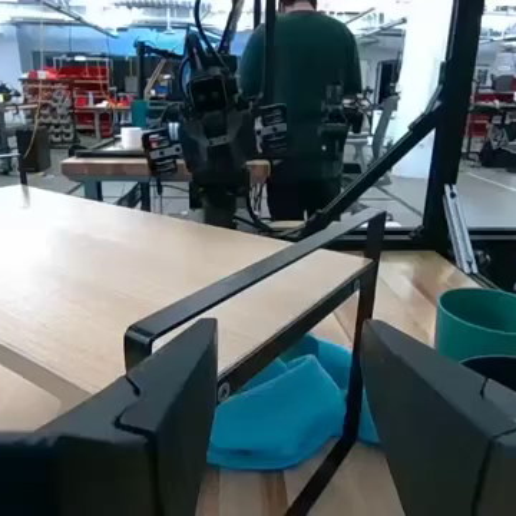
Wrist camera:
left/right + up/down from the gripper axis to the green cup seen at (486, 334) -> Move the gripper 0.142 meters right and 0.094 meters down.
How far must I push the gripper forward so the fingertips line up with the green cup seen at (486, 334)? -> Roughly 0.175 meters ahead of the tips.
